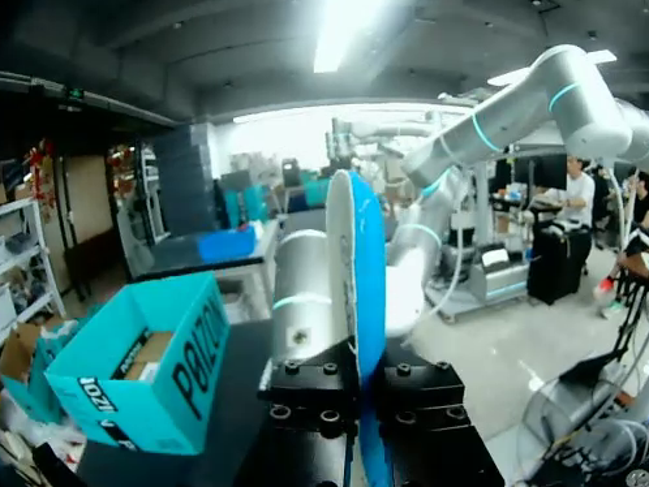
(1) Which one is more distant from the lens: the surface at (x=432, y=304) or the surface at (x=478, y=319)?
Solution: surface at (x=432, y=304)
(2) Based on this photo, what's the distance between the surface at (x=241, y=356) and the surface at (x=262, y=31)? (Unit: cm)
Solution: 361
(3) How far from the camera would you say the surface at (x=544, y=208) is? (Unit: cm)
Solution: 159
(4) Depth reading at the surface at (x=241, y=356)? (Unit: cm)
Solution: 55
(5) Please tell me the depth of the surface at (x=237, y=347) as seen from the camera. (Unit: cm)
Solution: 58
